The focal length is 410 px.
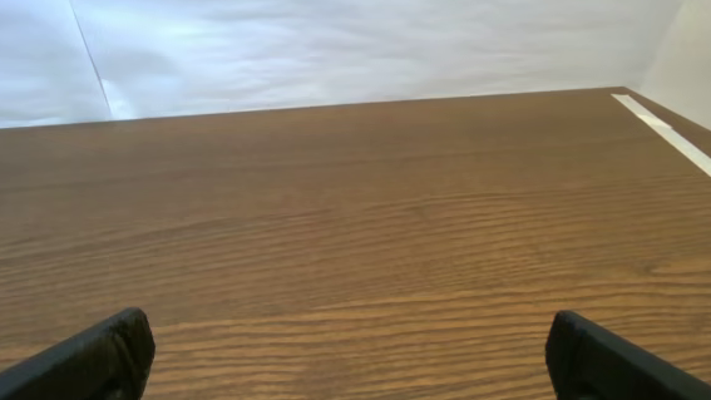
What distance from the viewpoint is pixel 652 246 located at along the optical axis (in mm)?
366

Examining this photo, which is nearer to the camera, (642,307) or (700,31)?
(642,307)

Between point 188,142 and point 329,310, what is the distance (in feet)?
1.100

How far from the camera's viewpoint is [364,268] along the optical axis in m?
0.342

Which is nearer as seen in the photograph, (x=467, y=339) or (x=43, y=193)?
(x=467, y=339)

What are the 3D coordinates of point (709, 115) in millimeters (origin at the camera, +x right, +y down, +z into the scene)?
(648, -154, 762)

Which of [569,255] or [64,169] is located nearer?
[569,255]

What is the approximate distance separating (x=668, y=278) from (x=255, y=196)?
1.235ft

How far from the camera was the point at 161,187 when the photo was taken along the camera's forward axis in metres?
0.443

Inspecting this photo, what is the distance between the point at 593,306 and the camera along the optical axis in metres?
0.310

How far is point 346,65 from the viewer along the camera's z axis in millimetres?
593

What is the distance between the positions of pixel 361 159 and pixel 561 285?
25.4 cm

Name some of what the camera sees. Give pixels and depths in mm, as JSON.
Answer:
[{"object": "pale tape strip", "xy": [689, 146], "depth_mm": 520}]

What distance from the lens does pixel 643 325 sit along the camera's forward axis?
0.295 meters

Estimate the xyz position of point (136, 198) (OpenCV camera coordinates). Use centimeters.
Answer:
(-23.0, -0.1, 42.5)

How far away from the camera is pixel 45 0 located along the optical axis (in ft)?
1.601

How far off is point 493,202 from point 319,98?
317 millimetres

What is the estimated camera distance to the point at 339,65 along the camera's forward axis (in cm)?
59.1
